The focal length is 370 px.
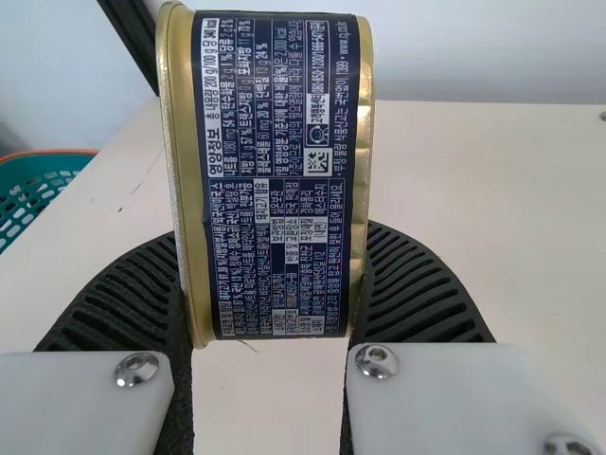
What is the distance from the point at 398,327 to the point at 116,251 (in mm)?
400

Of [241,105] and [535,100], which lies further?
[535,100]

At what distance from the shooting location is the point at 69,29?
587mm

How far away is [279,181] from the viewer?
0.084m

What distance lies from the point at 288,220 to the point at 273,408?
220 mm

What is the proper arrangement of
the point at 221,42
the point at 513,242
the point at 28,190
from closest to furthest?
1. the point at 221,42
2. the point at 513,242
3. the point at 28,190

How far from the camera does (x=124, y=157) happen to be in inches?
20.63

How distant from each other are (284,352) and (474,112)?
0.313m

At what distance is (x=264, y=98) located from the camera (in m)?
0.079

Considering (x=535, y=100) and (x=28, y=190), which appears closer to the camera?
(x=535, y=100)

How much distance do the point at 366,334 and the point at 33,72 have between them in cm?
84.8

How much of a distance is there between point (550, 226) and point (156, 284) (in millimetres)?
307

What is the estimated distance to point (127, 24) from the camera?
546mm

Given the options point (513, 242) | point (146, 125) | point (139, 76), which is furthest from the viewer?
point (139, 76)

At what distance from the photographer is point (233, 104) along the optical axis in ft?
0.259

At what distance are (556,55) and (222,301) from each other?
435mm

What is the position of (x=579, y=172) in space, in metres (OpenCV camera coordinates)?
(0.236, -0.047, 0.315)

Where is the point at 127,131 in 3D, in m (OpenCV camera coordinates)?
(-0.273, -0.148, 0.572)

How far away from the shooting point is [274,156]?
0.083m

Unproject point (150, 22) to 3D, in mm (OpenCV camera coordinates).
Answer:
(-232, -309, 556)

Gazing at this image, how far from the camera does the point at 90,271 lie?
1.312ft

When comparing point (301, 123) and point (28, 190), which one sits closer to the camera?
point (301, 123)

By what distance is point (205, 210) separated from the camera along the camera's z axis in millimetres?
85
